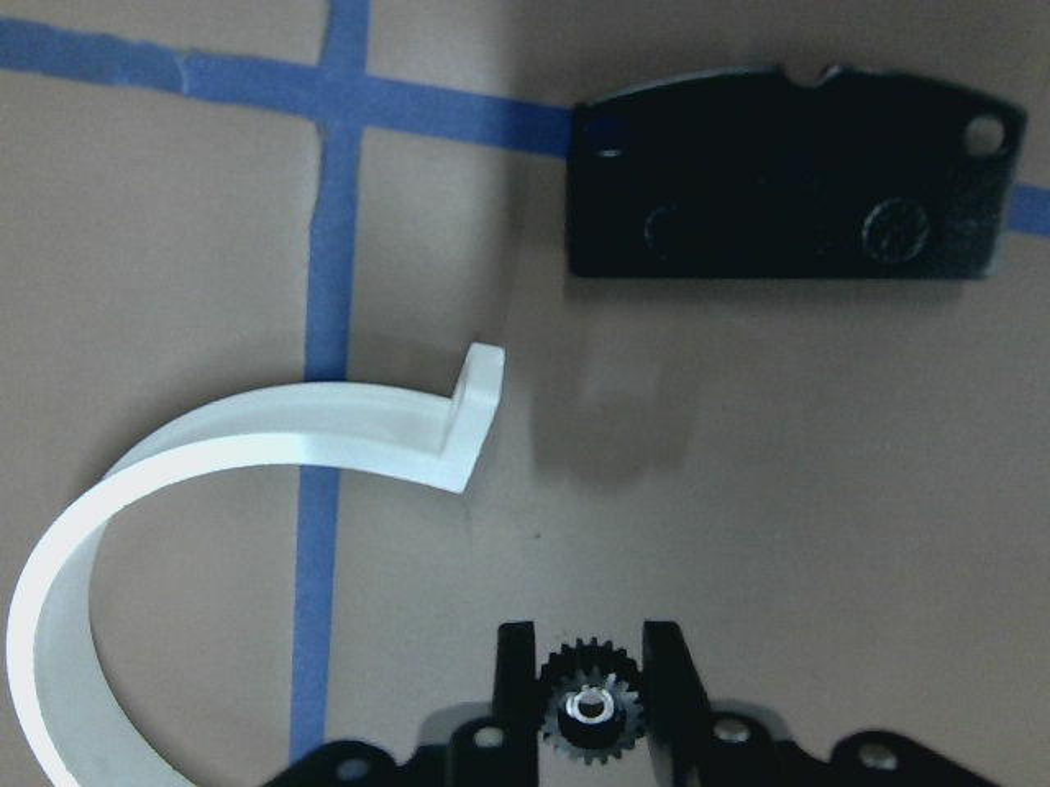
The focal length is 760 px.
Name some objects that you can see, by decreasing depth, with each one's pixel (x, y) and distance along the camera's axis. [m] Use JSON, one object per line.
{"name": "white plastic hook", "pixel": [66, 709], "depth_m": 0.198}
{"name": "blue tape", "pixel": [337, 94], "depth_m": 0.155}
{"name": "black brake pad", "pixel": [757, 172], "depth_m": 0.151}

